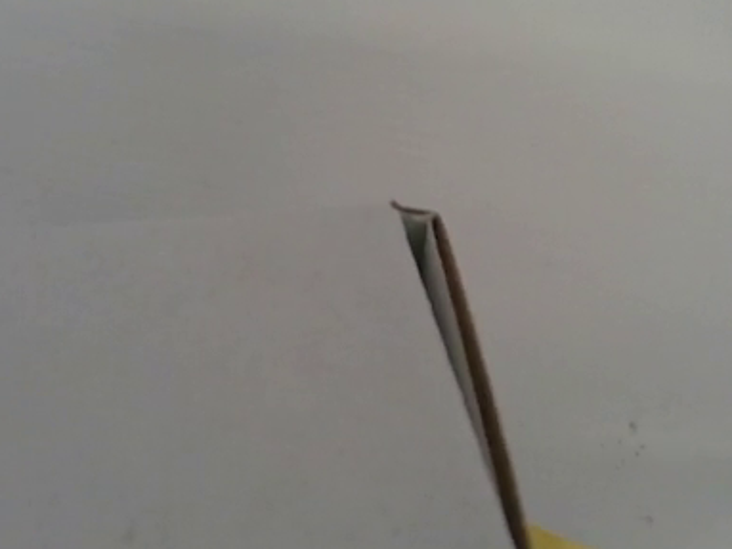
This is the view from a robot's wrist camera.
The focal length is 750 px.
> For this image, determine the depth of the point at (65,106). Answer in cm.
27 cm
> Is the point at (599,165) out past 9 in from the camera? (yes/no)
Yes
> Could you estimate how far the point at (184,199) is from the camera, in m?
0.26 m
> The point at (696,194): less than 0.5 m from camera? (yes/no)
Yes
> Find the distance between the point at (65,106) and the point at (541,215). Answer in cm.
18 cm
